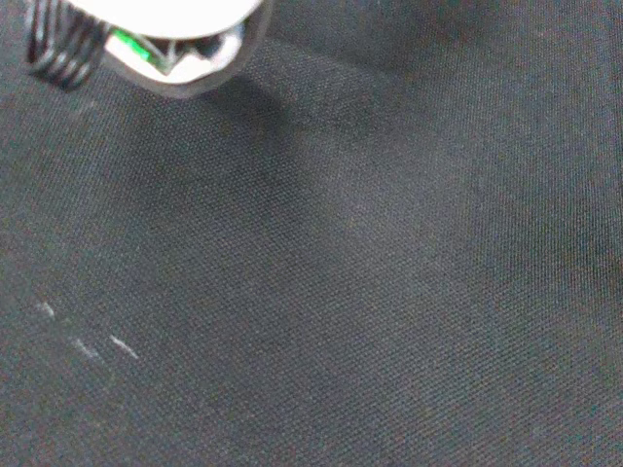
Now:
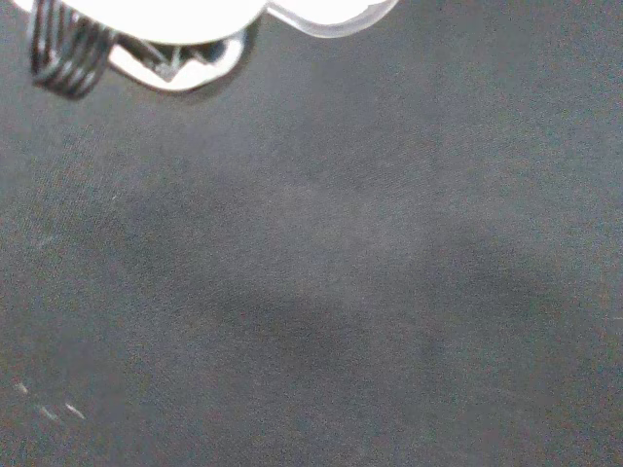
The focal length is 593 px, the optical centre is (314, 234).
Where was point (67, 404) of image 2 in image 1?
[112, 335]
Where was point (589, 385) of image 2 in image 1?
out of view
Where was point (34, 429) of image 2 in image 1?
[64, 371]
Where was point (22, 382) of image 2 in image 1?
[49, 303]
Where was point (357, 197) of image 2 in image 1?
[515, 77]
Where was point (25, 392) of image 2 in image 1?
[53, 316]
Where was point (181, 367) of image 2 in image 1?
[273, 295]
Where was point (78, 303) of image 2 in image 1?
[129, 196]
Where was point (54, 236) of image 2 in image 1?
[98, 103]
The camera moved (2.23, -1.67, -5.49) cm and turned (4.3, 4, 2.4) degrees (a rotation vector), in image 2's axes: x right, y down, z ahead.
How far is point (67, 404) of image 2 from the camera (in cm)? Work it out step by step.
In image 1: (112, 335)
Lens distortion: small
Without the rotation = (112, 335) rotated by (-4.3, -4, -2.4) degrees = (66, 395)
Disparity in y = 395 - 404 = -9 px, too small to triangulate
Depth: about 15.8 cm
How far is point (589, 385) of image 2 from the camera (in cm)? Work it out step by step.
In image 1: out of view, so can't triangulate
Depth: about 19.6 cm
